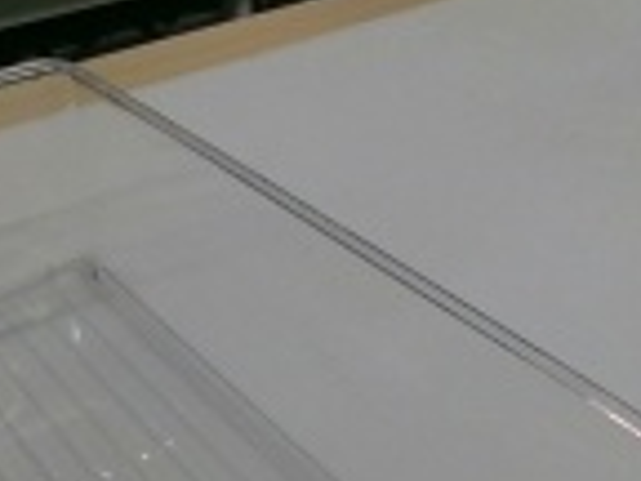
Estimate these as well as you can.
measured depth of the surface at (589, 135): 0.45 m
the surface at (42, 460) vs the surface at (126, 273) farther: The surface at (126, 273)
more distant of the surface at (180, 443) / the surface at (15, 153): The surface at (15, 153)
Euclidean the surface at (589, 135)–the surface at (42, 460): 0.29 m
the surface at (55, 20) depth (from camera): 2.25 m
